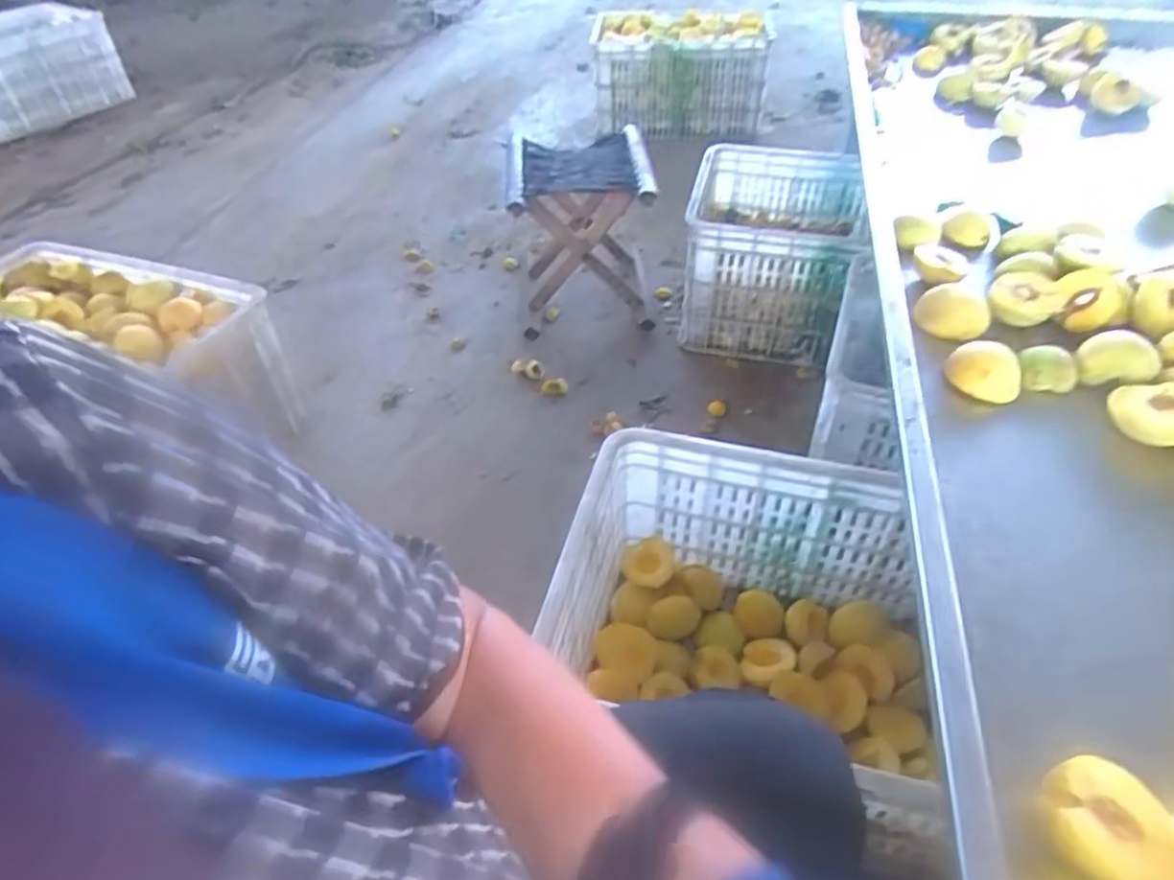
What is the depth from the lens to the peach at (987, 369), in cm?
69.9
